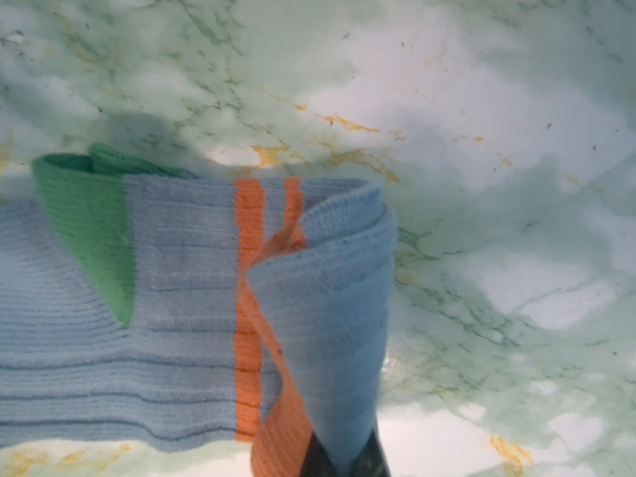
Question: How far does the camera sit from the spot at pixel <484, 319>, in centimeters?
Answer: 12.8 cm

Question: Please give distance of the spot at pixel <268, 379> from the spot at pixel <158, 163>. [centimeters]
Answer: 8.1 cm

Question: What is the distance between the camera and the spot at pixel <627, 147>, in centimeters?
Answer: 11.6 cm

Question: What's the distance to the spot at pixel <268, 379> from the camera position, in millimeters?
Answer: 127 mm

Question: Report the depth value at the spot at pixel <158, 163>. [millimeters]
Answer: 124 mm

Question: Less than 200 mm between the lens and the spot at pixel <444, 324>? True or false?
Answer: true

